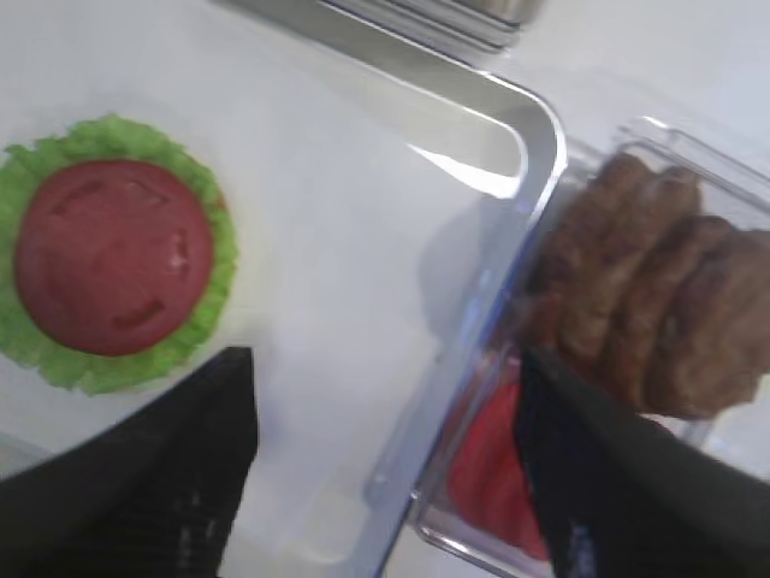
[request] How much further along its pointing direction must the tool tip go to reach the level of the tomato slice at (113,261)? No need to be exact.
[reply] ~12 centimetres
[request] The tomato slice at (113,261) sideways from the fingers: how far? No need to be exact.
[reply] 11 centimetres to the left
